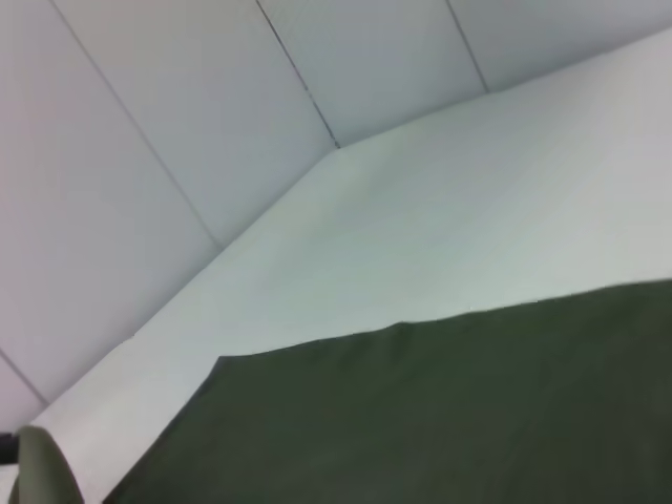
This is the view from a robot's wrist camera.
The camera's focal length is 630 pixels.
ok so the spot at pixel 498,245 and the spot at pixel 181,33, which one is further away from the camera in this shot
The spot at pixel 181,33, I'd say.
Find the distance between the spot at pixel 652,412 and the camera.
Roughly 348 millimetres.
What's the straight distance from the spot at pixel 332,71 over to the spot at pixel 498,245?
That's roughly 767 millimetres.
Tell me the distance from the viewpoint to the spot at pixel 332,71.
Roughly 1269 millimetres from the viewpoint.
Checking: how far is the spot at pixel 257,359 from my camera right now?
Somewhere near 676 millimetres.
